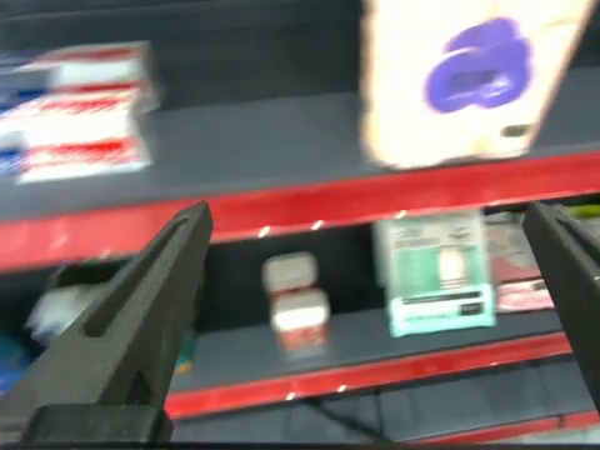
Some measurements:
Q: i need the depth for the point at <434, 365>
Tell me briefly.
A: 62.5 centimetres, roughly.
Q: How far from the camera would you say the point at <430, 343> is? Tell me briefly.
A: 62.6 centimetres, roughly.
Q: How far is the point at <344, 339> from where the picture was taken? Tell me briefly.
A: 64.5 centimetres or so.
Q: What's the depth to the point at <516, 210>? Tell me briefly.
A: Somewhere near 74.7 centimetres.
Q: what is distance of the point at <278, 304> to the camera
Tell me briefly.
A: 61.7 centimetres or so.
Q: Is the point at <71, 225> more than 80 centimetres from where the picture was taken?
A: no
